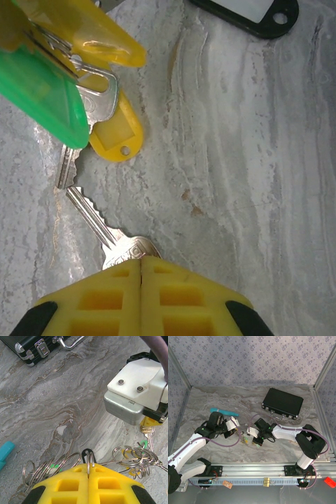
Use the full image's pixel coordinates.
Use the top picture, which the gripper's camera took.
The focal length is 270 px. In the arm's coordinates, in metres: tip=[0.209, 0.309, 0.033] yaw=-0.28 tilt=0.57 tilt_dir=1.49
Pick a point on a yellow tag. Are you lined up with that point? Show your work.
Yellow tag: at (116, 133)
Spot straight below the gripper: (146, 260)
Offset right in the picture ≈ -0.011 m
Offset up in the picture ≈ 0.052 m
Picture right, in the arm's axes = (cos(yaw), sin(yaw)) = (cos(-0.28), sin(-0.28)) = (0.961, -0.276)
Picture up, in the arm's axes = (-sin(yaw), cos(yaw)) = (0.276, 0.961)
Move = offset right · picture right + offset up · picture up = -0.011 · (0.961, -0.276) + 0.052 · (0.276, 0.961) = (0.004, 0.053) m
Goal = tip + move = (0.209, 0.309) + (0.004, 0.053) = (0.213, 0.362) m
Distance to move = √(0.004² + 0.053²) = 0.053 m
Lined up (within 0.02 m)? 0.053 ≥ 0.02, so no
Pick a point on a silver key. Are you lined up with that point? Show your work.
Silver key: at (92, 210)
Spot straight below the gripper: (146, 260)
Offset right in the picture ≈ -0.024 m
Offset up in the picture ≈ 0.020 m
Picture right, in the arm's axes = (cos(yaw), sin(yaw)) = (cos(-0.28), sin(-0.28)) = (0.961, -0.276)
Picture up, in the arm's axes = (-sin(yaw), cos(yaw)) = (0.276, 0.961)
Move = offset right · picture right + offset up · picture up = -0.024 · (0.961, -0.276) + 0.020 · (0.276, 0.961) = (-0.018, 0.026) m
Goal = tip + move = (0.209, 0.309) + (-0.018, 0.026) = (0.191, 0.335) m
Distance to move = √((-0.018)² + 0.026²) = 0.032 m
Lined up (within 0.02 m)? 0.032 ≥ 0.02, so no
